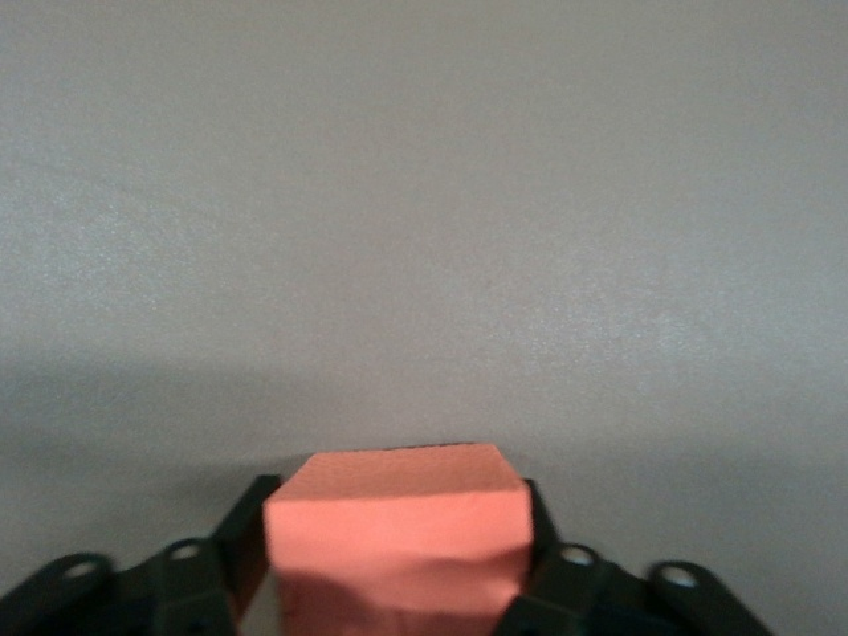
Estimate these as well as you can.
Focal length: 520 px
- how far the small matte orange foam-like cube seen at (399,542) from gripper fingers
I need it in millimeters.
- ~52 mm.
